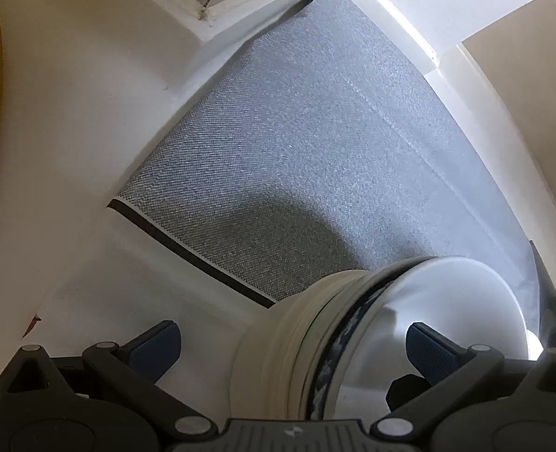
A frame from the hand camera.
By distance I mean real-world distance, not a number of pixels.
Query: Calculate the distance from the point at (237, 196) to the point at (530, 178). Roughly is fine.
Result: 55 cm
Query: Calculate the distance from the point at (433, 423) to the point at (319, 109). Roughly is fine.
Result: 23 cm
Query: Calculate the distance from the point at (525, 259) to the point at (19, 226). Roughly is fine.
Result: 59 cm
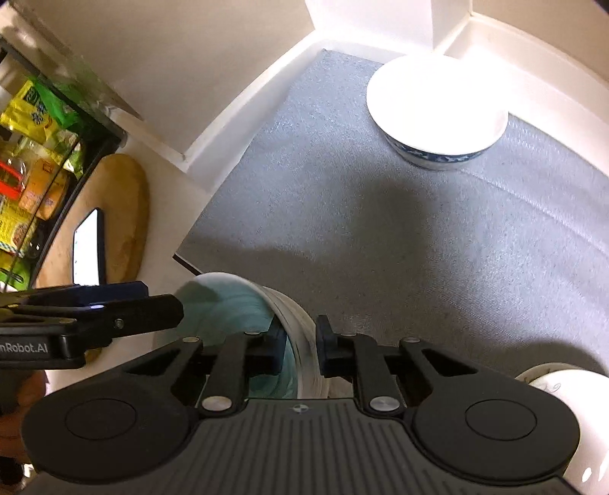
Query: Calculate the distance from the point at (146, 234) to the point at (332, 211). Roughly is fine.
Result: 23 cm
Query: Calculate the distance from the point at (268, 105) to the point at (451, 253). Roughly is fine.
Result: 24 cm
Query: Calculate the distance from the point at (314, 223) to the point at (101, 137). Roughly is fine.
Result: 44 cm
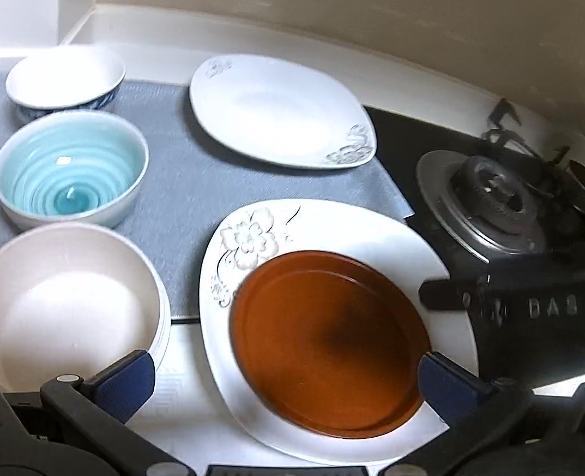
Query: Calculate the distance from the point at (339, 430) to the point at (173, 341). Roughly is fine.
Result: 12 cm
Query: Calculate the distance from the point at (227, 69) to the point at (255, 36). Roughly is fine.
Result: 10 cm
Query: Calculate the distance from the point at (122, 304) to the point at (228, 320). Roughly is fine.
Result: 7 cm
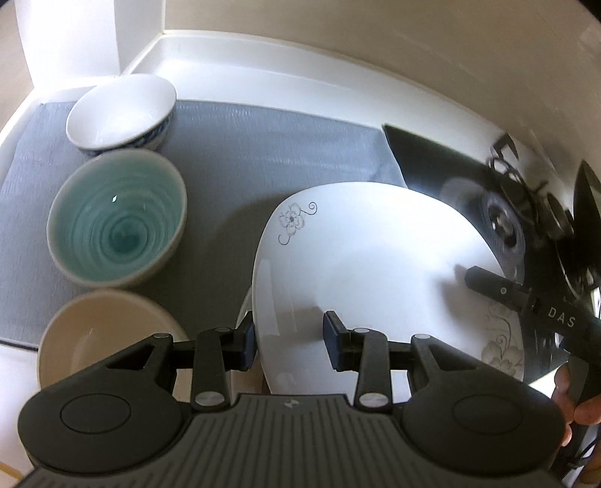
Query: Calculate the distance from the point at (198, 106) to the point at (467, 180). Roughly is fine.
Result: 43 cm
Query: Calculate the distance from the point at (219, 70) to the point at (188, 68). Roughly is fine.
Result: 5 cm
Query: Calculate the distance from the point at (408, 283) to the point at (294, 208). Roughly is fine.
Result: 10 cm
